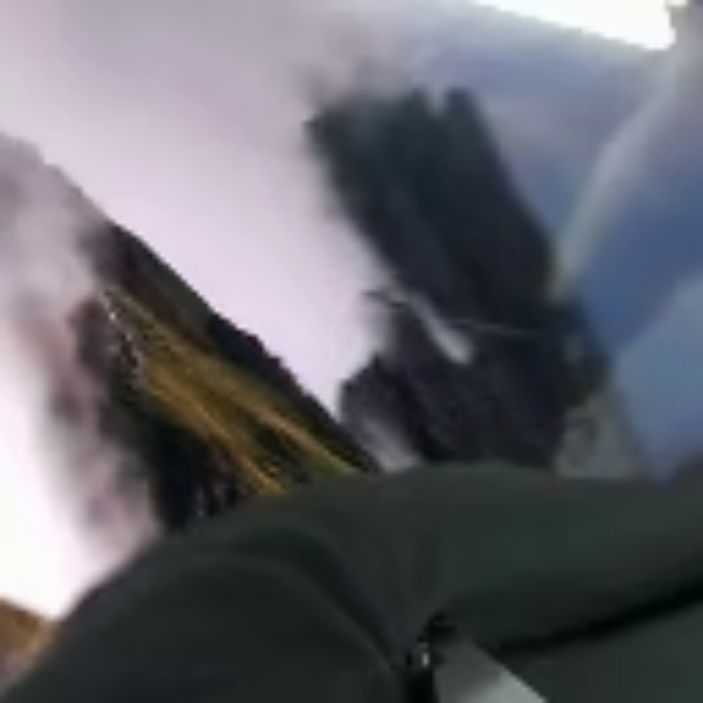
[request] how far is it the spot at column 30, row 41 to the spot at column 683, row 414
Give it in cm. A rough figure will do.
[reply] 39 cm.
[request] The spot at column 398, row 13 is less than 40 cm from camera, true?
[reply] No.
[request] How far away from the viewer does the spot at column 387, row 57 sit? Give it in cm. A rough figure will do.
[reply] 72 cm.
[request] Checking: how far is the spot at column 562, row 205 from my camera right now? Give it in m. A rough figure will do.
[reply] 0.74 m.
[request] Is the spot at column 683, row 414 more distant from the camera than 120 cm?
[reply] No.
